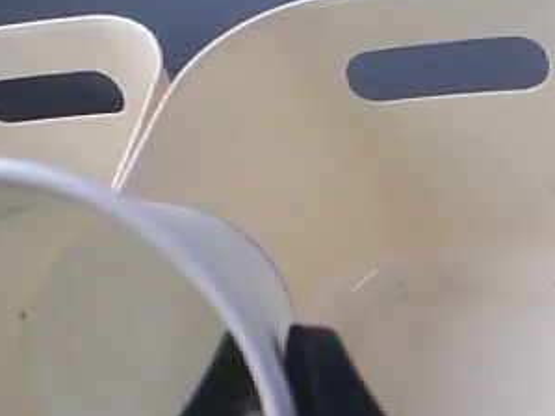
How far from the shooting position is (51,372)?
0.167 m

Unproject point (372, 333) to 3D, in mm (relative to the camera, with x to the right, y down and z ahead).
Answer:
(41, 54, 401)

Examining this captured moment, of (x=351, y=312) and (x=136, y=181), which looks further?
(x=351, y=312)

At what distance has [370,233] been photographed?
16.25 inches

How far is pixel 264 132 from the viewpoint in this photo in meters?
0.363

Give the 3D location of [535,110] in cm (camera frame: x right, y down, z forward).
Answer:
(9.7, -3.7, 34.3)

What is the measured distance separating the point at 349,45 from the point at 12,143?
188mm

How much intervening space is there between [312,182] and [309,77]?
5.1cm

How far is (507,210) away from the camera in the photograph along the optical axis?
1.266 ft

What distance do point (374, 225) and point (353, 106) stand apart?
0.066 meters

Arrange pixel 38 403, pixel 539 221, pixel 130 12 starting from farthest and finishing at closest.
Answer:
pixel 130 12, pixel 539 221, pixel 38 403

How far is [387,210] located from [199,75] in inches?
4.51

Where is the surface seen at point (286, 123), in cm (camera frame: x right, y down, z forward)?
(0.4, -3.4, 36.7)

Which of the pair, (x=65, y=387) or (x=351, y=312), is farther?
(x=351, y=312)

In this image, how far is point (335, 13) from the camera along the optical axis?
34.1 centimetres

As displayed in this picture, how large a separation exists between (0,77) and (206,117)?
0.134 meters

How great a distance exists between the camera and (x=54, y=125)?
43.3cm

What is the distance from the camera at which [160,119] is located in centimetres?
31.9

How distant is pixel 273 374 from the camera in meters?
0.101

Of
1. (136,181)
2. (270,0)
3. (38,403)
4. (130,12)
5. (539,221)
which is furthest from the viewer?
(130,12)

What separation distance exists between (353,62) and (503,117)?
66 millimetres

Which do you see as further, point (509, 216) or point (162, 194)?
point (509, 216)

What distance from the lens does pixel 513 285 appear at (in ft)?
1.288
